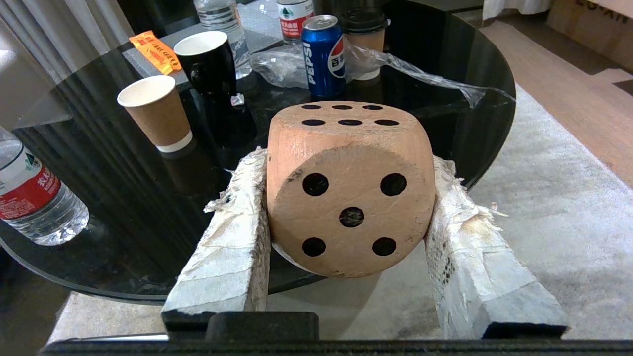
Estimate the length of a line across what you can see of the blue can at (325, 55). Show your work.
Physical size ≈ 6.2 cm
Edges: (304, 58), (342, 54)
Size in pixels = sqrt((342 - 304)^2 + (58 - 54)^2) = 38 px
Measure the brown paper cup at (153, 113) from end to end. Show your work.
Physical size ≈ 11.5 cm
Edges: (142, 79), (166, 152)
Size in pixels = sqrt((166 - 142)^2 + (152 - 79)^2) = 77 px
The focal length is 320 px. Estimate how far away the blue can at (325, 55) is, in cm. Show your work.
Distance = focal length * physical size / size in pixels = 320 * 6.2 / 38 = 52.2 cm
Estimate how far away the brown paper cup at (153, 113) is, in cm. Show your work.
Distance = focal length * physical size / size in pixels = 320 * 11.5 / 77 = 47.8 cm
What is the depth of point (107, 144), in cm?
54.8
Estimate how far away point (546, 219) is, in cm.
83.2
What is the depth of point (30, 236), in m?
0.382
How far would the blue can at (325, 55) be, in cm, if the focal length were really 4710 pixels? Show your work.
Distance = focal length * physical size / size in pixels = 4710 * 6.2 / 38 = 768.5 cm
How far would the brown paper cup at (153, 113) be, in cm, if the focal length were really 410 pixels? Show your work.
Distance = focal length * physical size / size in pixels = 410 * 11.5 / 77 = 61.2 cm
